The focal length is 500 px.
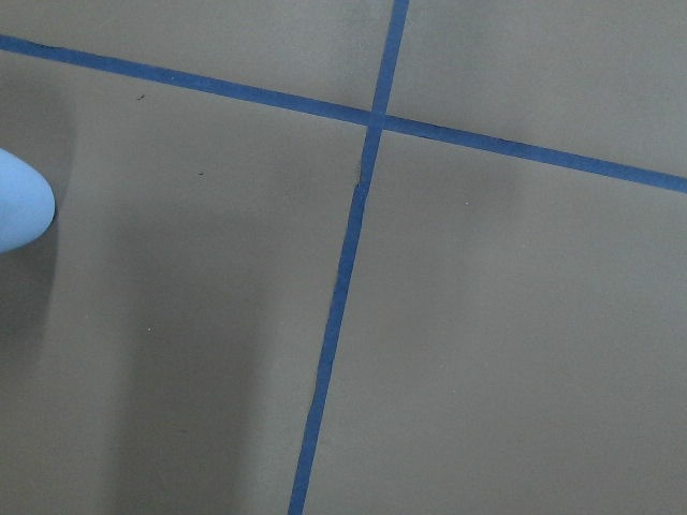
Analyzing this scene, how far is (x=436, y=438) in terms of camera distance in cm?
35.0

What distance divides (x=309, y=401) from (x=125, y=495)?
144mm

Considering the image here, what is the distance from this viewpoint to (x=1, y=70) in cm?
33.5

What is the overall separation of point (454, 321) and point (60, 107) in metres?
0.307

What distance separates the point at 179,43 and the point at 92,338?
211 mm

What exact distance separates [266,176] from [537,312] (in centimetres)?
21.1

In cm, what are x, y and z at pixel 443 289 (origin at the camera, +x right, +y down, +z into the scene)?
(6.9, 2.3, 34.7)

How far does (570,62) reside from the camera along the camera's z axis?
344 mm

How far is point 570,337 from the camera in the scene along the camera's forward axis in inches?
13.78

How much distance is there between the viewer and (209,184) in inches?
13.40

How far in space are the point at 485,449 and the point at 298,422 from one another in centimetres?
13.3

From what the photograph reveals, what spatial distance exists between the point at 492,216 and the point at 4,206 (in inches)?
11.84

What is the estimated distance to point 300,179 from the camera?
0.342 m

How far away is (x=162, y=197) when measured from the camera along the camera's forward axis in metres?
0.340

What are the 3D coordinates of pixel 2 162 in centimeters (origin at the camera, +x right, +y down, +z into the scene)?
(-20.0, -5.5, 28.9)

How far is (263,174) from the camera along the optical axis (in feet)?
1.119

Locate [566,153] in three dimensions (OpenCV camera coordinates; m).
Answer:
(0.154, -0.071, 0.345)

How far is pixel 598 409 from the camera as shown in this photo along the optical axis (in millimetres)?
352
